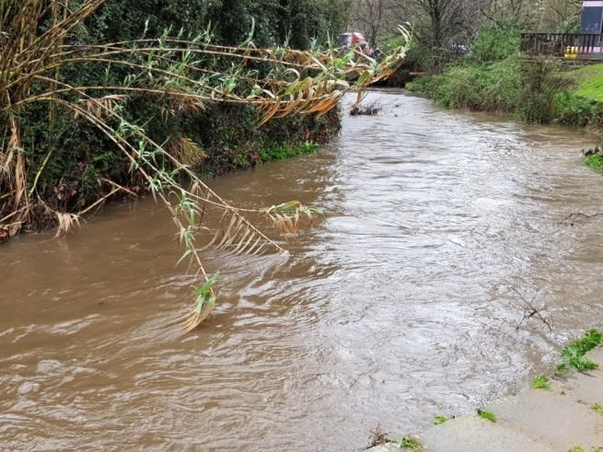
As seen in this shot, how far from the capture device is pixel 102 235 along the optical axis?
6.91 m

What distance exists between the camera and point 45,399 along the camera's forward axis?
3.66 meters

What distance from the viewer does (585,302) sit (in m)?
5.36

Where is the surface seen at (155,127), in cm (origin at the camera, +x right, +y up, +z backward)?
(-190, 128, -843)

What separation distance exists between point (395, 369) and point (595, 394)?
132 centimetres

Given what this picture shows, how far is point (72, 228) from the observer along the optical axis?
700 centimetres

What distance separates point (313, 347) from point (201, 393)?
37.4 inches

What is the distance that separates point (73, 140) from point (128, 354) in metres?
3.81

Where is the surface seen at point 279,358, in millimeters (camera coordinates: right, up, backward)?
(-146, -873, -4285)

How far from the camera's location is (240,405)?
3693mm

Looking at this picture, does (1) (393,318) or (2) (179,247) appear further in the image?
(2) (179,247)

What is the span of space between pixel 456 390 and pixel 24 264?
405cm

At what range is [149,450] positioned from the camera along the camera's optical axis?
10.6ft

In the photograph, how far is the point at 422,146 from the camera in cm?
1374

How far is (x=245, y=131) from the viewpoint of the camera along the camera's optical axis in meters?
10.8

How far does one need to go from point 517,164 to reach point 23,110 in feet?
28.2

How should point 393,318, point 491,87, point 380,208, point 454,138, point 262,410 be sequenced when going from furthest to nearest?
point 491,87 → point 454,138 → point 380,208 → point 393,318 → point 262,410

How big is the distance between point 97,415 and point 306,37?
9419mm

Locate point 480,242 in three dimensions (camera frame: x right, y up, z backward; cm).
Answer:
(188, -18, -699)

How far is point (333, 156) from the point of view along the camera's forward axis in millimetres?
12438

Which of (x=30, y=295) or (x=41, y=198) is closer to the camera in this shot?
(x=30, y=295)

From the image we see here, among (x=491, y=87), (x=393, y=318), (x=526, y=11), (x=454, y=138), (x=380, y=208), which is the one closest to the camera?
(x=393, y=318)

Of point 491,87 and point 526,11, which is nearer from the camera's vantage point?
point 491,87
